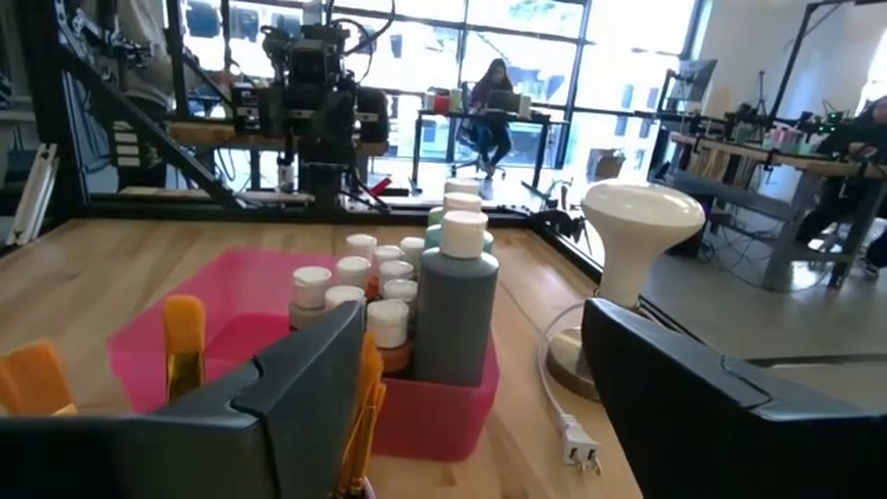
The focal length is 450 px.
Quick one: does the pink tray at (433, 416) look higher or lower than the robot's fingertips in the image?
Lower
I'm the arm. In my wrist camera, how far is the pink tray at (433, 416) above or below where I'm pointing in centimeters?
14.4 centimeters down
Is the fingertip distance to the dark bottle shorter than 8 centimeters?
Nope
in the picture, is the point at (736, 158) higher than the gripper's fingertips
Yep
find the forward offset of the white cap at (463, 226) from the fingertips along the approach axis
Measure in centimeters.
15.4 centimeters
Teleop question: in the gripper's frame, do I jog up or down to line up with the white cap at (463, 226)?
Down
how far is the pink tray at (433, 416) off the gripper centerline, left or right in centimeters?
1.6 centimeters to the left
